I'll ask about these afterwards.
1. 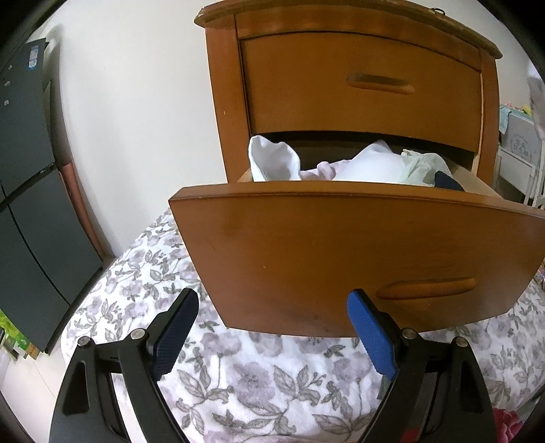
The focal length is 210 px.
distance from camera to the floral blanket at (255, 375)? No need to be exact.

25 cm.

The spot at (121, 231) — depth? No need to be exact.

108 cm or so.

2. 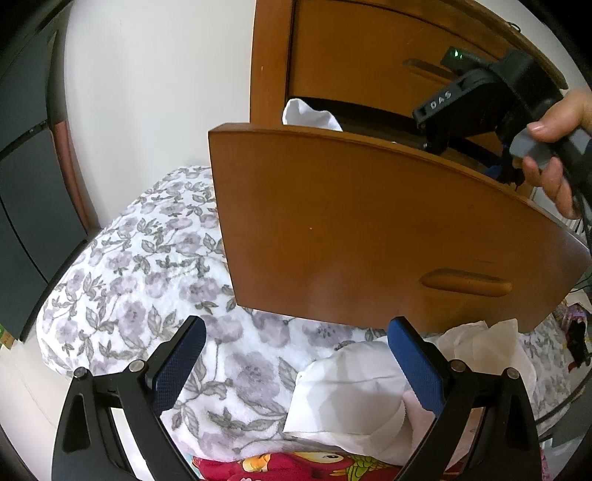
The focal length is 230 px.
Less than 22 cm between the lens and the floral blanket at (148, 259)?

no

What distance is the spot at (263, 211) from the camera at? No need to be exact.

The spot at (263, 211) sits about 12 cm away.

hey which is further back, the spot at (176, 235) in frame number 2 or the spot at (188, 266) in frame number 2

The spot at (176, 235) in frame number 2 is further.

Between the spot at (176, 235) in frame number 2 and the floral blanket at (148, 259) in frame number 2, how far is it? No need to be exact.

Approximately 8 cm.

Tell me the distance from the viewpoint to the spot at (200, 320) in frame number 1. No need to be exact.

Maybe 34 cm.

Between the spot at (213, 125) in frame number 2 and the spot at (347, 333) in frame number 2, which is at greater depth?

Looks like the spot at (213, 125) in frame number 2.

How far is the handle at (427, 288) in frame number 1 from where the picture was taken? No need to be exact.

12 cm from the camera.

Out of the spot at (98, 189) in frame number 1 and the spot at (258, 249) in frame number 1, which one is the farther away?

The spot at (98, 189) in frame number 1 is further.

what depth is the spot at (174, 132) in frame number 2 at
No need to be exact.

Close to 65 cm.

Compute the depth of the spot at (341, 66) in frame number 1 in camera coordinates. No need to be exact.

20 cm from the camera.

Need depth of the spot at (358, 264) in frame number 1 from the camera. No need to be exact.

Looks like 12 cm.

